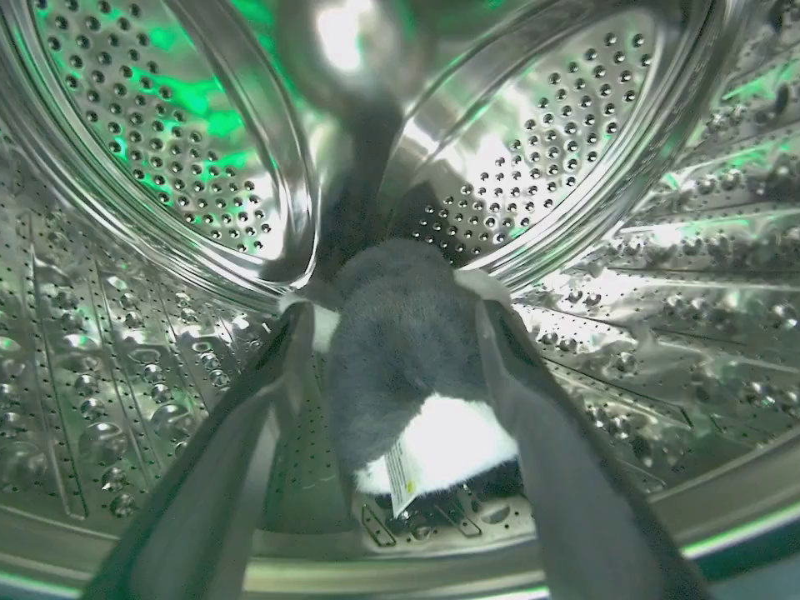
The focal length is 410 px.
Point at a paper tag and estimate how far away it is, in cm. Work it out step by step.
Position in the image: (398, 463)
Opposite edges: (397, 442), (406, 508)
Size in pixels = √((406 - 397)² + (508 - 442)²) = 67 px
True size ≈ 3.5 cm
Distance from the camera = focal length · true size / size in pixels = 410 · 3.5 / 67 = 21.4 cm
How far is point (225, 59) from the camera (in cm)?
29.2
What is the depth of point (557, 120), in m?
0.333
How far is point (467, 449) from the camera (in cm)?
21.9
